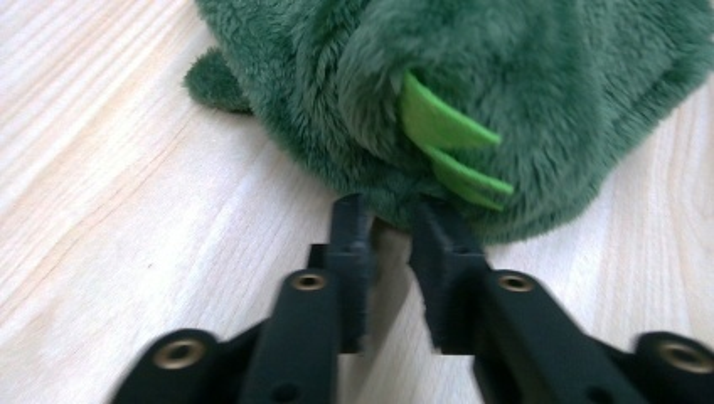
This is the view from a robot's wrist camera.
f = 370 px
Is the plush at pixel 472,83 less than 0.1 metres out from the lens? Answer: Yes.
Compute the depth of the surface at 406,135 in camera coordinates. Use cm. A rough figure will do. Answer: 8
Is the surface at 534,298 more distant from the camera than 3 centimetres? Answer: Yes.
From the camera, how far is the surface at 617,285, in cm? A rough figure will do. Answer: 12
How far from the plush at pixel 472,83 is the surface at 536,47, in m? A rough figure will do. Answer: 0.02
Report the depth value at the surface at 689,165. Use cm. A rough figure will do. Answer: 14
